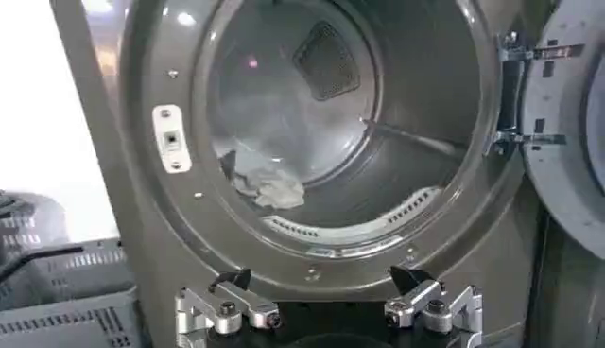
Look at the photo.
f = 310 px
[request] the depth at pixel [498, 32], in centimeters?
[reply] Approximately 22.5 cm.
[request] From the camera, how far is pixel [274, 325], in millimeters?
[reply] Approximately 119 mm.
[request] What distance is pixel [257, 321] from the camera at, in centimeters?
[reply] Approximately 11.8 cm.
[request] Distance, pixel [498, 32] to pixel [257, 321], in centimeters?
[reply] Approximately 25.0 cm.
